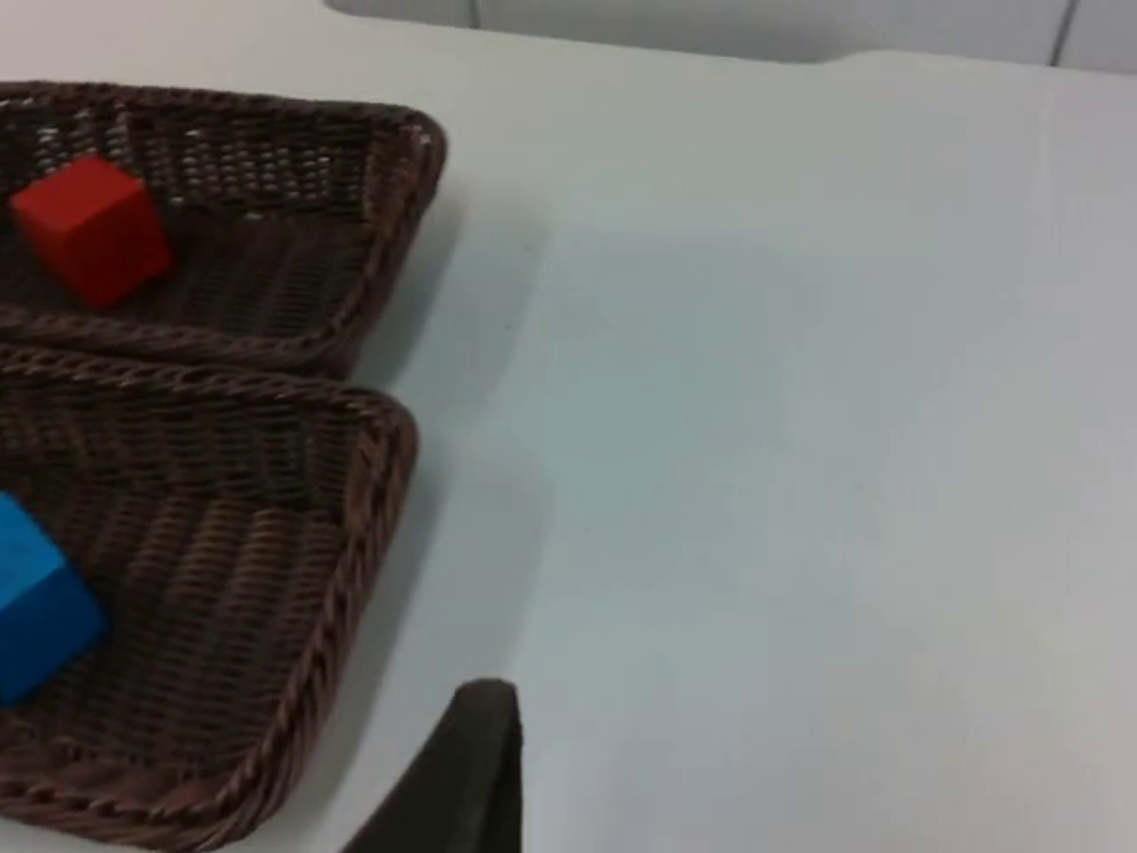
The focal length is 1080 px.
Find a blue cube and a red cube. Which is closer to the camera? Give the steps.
Blue cube: pixel (31, 605), depth ~ 40.0 cm
Red cube: pixel (93, 228), depth ~ 53.1 cm
Compare the depths: 40.0 < 53.1
Closer: blue cube
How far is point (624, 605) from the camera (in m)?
0.451
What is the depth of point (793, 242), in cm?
59.9
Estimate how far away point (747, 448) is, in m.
0.504
